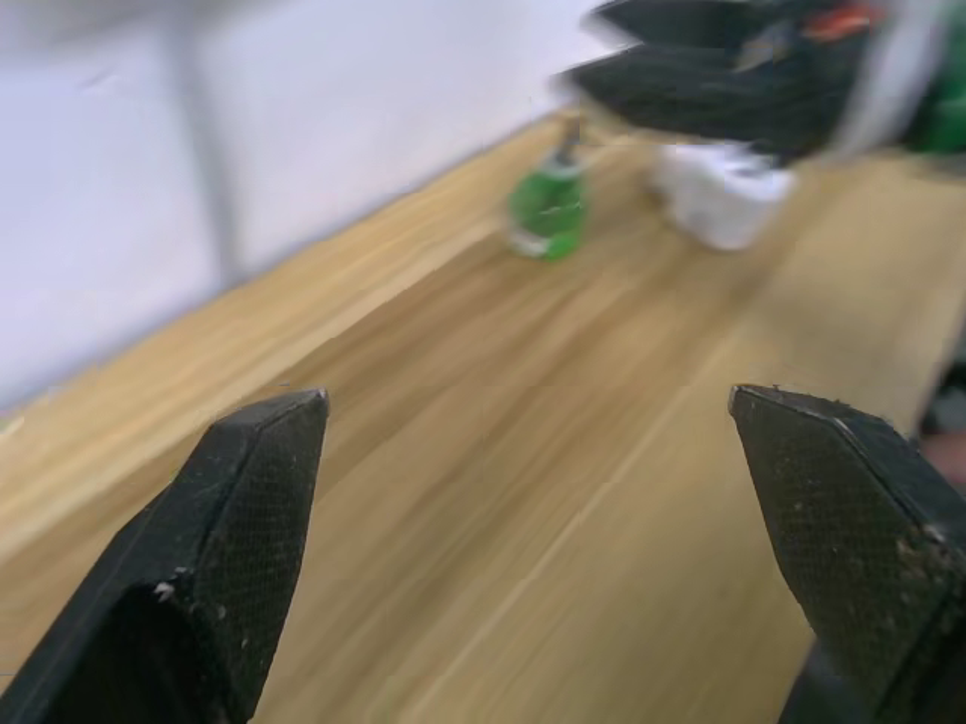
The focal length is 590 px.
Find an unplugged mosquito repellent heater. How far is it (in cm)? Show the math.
Position in the image: (725, 193)
Edge pixels: (661, 148), (770, 221)
Size in the image = sqrt((770 - 661)**2 + (221 - 148)**2) = 131 px
Physical size ~ 8.0 cm
Distance from the camera = focal length * physical size / size in the image = 590 * 8.0 / 131 = 36.0 cm
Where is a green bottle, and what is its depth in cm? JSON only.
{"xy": [545, 208], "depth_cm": 32.9}
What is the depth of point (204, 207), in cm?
25.0
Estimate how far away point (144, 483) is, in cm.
24.8
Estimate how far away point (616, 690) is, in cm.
22.0
